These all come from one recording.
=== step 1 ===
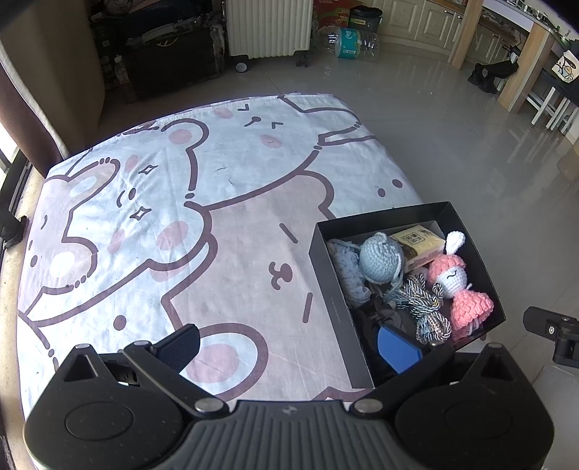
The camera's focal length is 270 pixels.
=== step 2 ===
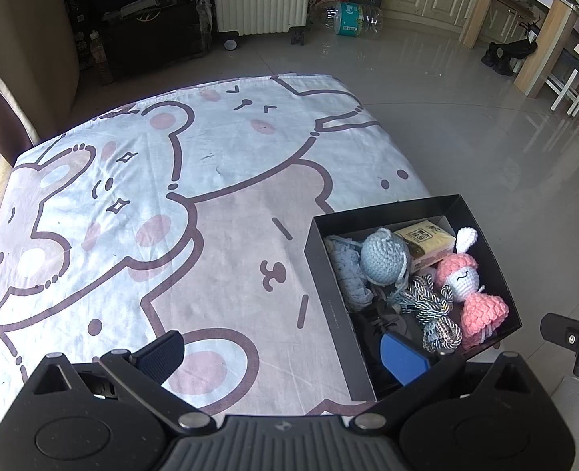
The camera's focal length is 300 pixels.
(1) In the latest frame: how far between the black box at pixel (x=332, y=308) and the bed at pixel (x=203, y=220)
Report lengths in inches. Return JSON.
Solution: {"result_in": 7}
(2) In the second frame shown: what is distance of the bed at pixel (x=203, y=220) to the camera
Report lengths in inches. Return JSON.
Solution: {"result_in": 14}
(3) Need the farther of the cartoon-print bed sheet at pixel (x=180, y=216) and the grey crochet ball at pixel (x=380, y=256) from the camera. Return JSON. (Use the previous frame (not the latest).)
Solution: {"result": "cartoon-print bed sheet"}
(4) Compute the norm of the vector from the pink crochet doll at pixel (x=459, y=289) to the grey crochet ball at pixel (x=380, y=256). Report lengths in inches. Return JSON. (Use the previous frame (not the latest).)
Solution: {"result_in": 5}
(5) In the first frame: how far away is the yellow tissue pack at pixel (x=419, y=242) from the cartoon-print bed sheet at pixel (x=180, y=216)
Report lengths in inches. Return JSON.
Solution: {"result_in": 13}
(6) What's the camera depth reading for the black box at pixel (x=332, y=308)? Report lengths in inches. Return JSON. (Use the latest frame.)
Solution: {"result_in": 11}
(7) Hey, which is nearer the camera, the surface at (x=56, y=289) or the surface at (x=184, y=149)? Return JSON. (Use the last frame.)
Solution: {"result": "surface at (x=56, y=289)"}
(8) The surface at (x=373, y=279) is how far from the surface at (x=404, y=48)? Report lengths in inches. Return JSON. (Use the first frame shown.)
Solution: {"result_in": 76}
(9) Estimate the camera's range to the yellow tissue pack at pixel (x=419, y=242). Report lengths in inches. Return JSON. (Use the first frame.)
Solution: {"result_in": 12}
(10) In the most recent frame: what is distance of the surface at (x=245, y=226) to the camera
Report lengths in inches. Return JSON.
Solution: {"result_in": 14}
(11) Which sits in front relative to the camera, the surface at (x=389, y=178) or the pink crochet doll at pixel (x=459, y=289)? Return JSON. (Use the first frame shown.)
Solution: {"result": "pink crochet doll at pixel (x=459, y=289)"}
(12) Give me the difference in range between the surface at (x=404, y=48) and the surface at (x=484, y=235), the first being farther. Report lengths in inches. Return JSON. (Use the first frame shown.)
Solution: {"result_in": 27}
